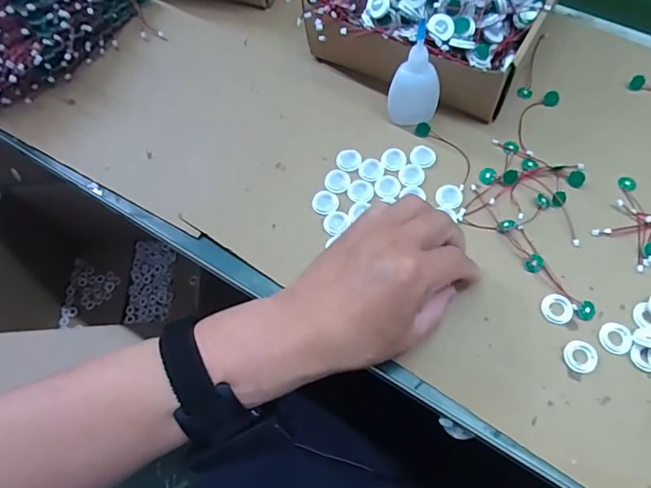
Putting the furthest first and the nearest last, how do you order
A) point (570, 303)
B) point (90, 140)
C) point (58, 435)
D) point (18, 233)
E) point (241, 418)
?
point (18, 233) > point (90, 140) > point (570, 303) > point (241, 418) > point (58, 435)

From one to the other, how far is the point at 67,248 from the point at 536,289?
43.30 inches

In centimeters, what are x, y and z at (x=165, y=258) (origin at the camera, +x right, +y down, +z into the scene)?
(-40.3, 3.6, 120.4)

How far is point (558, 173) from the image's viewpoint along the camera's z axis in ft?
1.32

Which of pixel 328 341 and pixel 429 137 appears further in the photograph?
pixel 429 137

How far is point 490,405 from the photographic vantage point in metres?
0.33

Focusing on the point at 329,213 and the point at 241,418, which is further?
the point at 329,213

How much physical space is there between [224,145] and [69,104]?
0.18m

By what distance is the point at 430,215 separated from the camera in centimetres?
32.9

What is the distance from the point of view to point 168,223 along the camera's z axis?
415mm

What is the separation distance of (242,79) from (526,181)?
0.965ft

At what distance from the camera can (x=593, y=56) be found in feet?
1.49

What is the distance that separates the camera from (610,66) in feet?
1.47

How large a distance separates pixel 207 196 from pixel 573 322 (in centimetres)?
32.3

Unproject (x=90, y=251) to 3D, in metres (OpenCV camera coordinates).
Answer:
(-0.592, 0.020, 1.214)

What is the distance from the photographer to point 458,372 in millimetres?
341

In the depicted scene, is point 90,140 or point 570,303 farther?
point 90,140

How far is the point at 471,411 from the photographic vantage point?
330 millimetres

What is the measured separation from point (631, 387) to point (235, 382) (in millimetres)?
279

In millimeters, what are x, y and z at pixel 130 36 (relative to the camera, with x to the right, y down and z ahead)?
(-213, -228, 524)

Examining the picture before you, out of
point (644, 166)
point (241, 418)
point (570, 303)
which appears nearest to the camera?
point (241, 418)

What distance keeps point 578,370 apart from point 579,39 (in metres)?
0.34

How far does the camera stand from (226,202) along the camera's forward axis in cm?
41.7
